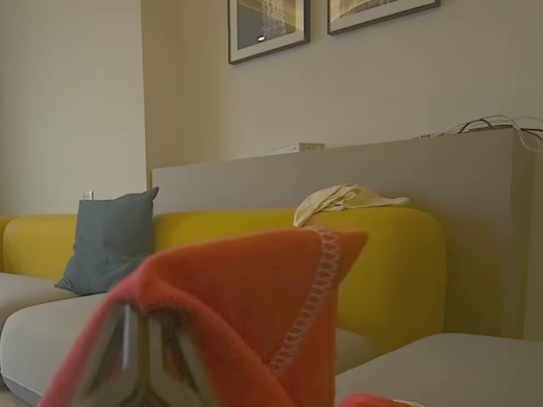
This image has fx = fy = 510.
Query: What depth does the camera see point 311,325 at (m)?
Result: 0.14m.
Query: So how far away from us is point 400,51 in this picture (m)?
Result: 1.93m.
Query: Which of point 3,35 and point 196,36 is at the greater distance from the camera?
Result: Point 3,35.
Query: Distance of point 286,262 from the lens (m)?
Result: 0.13m.
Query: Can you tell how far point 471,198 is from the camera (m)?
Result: 1.58m.
